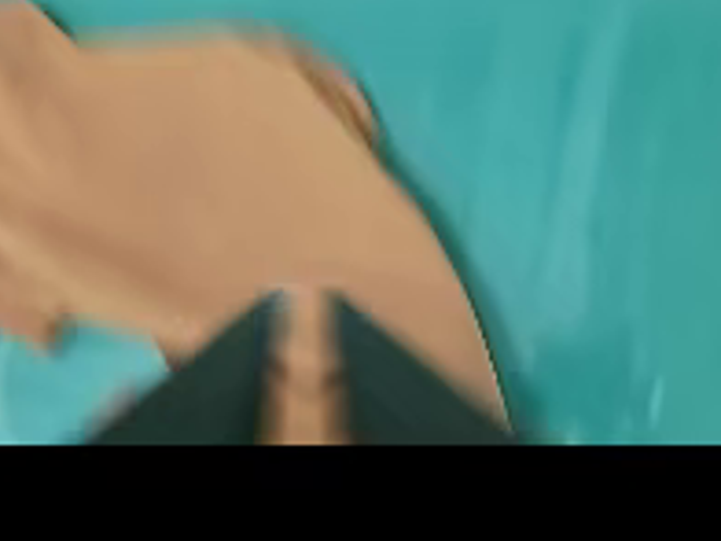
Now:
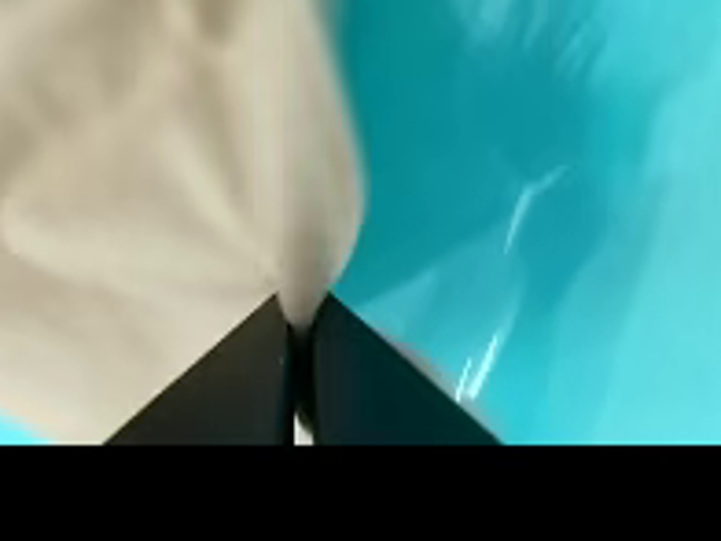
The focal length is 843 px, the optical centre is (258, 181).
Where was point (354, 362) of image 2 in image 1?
on the gripper
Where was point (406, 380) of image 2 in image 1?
on the gripper
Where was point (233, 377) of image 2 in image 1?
on the gripper
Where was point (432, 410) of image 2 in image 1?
on the gripper
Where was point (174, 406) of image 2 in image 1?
on the gripper
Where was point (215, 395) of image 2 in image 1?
on the gripper
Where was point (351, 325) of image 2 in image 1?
on the gripper
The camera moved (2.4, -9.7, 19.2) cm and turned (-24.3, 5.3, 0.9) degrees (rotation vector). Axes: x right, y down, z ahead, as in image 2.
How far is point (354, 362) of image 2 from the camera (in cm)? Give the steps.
Match in image 1: it moves with the camera, so can't triangulate
Estimated depth ≈ 12.8 cm
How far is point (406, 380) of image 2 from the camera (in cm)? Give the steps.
Match in image 1: it moves with the camera, so can't triangulate
Estimated depth ≈ 12.2 cm
